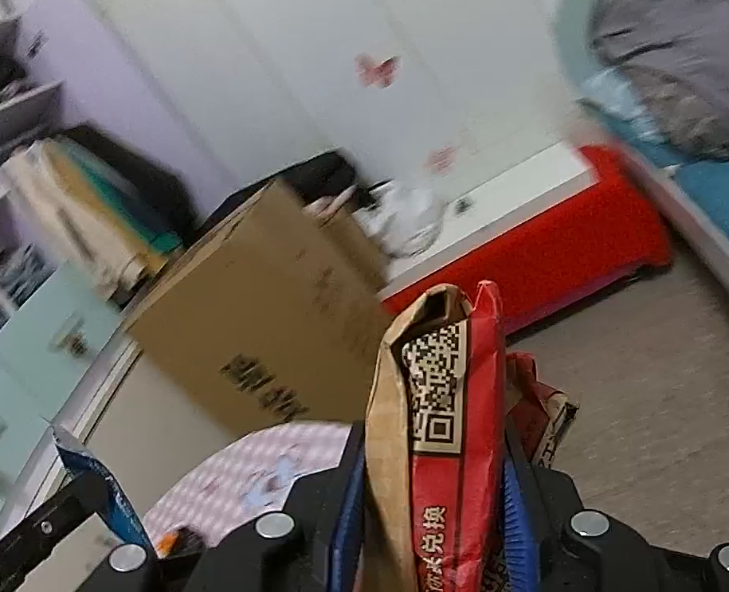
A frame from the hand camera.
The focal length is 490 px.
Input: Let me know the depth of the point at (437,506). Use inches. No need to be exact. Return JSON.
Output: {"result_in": 4}
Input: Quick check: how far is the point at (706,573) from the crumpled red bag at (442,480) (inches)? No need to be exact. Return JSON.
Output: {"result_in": 2}
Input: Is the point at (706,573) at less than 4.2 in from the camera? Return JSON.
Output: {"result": true}
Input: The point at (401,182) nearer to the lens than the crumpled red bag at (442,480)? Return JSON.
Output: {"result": false}
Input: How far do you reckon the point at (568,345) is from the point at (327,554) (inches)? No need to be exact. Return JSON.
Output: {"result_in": 53}
